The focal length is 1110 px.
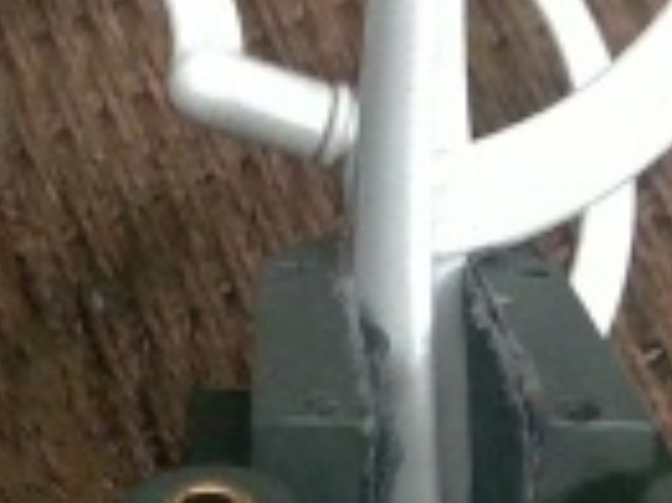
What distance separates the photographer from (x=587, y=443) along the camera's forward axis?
0.075 m

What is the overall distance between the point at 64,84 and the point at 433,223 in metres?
0.176

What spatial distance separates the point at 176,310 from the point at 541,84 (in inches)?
3.64

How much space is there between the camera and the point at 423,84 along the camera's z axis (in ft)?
0.322

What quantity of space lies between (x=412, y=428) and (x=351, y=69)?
0.559 ft

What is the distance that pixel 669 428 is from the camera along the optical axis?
0.221 metres

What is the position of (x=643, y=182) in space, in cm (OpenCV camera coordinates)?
(6.6, -1.5, 24.0)

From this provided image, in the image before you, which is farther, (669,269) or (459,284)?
(669,269)

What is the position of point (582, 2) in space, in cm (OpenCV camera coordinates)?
(5.1, -5.2, 23.4)

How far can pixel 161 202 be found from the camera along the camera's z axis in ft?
0.788

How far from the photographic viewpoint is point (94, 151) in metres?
0.245

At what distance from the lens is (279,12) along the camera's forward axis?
25.5cm

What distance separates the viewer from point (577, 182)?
9.7cm

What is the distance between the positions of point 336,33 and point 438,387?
0.174m

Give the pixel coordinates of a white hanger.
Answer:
(423, 130)

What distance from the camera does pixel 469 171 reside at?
97 millimetres
